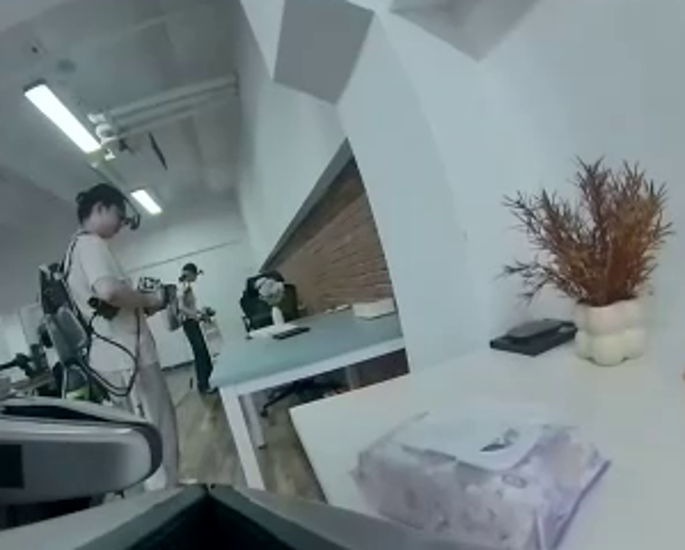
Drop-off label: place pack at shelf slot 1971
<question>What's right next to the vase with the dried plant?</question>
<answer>A flat black object is next to the vase on the white table.</answer>
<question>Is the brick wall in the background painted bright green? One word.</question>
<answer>No</answer>
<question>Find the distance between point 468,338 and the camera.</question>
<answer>2.5 ft</answer>
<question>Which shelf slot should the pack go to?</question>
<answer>The pack should go to shelf slot 1971.</answer>
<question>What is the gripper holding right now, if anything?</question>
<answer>Nothing visible</answer>
